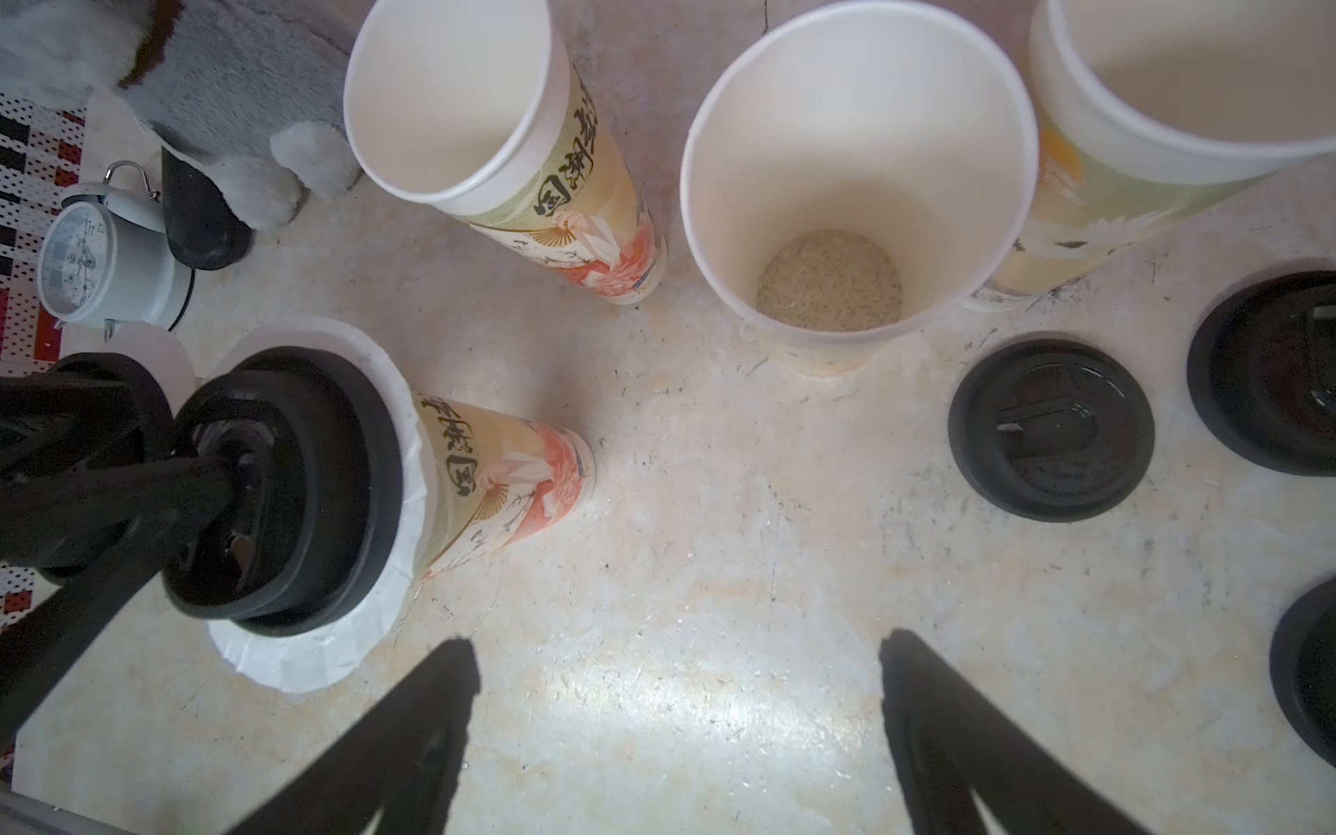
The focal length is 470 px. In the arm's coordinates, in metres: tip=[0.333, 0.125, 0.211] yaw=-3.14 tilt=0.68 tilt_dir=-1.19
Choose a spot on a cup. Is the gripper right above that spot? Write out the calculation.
Cup: pixel (447, 59)
Where the gripper would land: (767, 554)
Error right in the image ≈ -0.113 m
Error up in the image ≈ 0.200 m
Image right, in the arm's axes = (cos(yaw), sin(yaw)) = (cos(-3.14), sin(-3.14)) = (-1.000, -0.002)
Image up, in the arm's axes = (-sin(yaw), cos(yaw)) = (0.002, -1.000)
Move = error right · image right + error up · image up = -0.113 · (-1.000, -0.002) + 0.200 · (0.002, -1.000) = (0.113, -0.200) m
New position = tip + move = (0.333, 0.125) + (0.113, -0.200) = (0.446, -0.075) m
Length of the move = √(0.113² + (-0.200)²) = 0.230 m
Lined up (within 0.02 m)? 0.230 ≥ 0.02, so no
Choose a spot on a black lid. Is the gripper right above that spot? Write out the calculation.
Black lid: pixel (1051, 424)
Where the gripper would land: (767, 554)
Error right in the image ≈ 0.144 m
Error up in the image ≈ 0.068 m
Image right, in the arm's axes = (cos(yaw), sin(yaw)) = (cos(-3.14), sin(-3.14)) = (-1.000, -0.002)
Image up, in the arm's axes = (-sin(yaw), cos(yaw)) = (0.002, -1.000)
Move = error right · image right + error up · image up = 0.144 · (-1.000, -0.002) + 0.068 · (0.002, -1.000) = (-0.144, -0.068) m
New position = tip + move = (0.333, 0.125) + (-0.144, -0.068) = (0.189, 0.057) m
Length of the move = √((-0.144)² + (-0.068)²) = 0.159 m
Lined up (within 0.02 m)? 0.159 ≥ 0.02, so no
